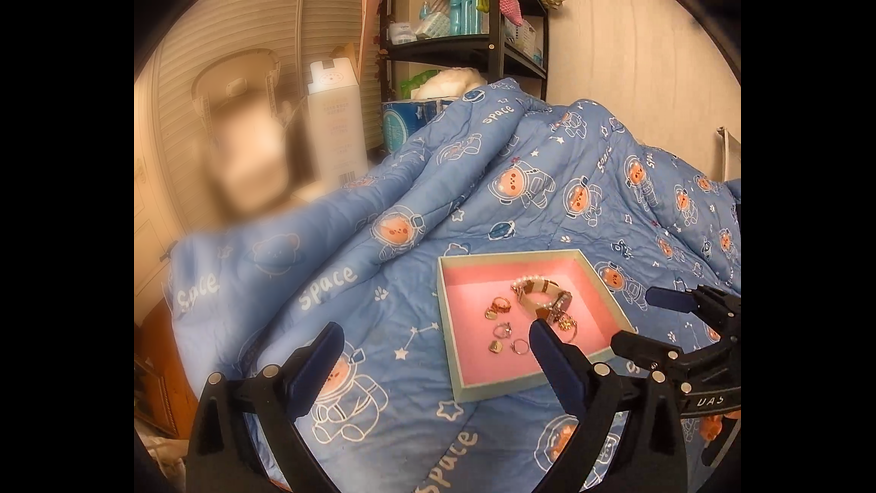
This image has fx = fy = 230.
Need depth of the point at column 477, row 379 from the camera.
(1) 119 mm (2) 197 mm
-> 2
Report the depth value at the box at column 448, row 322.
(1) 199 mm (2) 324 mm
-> 1
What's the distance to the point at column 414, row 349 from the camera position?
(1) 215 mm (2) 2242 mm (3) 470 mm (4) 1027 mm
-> 1
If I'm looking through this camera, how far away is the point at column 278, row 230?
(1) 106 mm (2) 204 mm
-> 2
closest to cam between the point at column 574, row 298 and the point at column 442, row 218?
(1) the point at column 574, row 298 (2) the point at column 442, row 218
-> 1
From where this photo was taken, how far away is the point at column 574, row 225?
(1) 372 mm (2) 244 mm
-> 1
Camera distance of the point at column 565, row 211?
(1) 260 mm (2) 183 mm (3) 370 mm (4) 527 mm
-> 3
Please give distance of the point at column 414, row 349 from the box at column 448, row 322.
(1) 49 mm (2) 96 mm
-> 1
